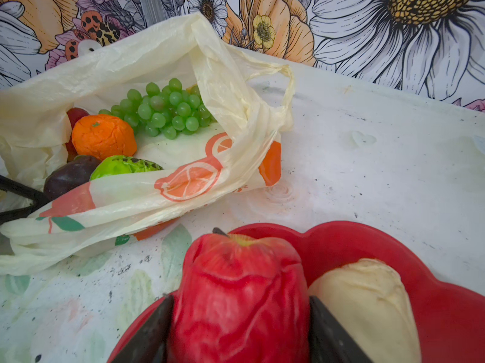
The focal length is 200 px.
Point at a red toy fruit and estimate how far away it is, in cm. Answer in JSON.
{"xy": [241, 308], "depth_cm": 7.2}
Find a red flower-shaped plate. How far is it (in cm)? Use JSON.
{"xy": [469, 330], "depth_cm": 12.8}
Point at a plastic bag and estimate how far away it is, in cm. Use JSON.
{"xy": [105, 212], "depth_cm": 15.3}
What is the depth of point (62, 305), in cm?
17.8
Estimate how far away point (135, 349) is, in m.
0.064
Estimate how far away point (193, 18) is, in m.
0.213
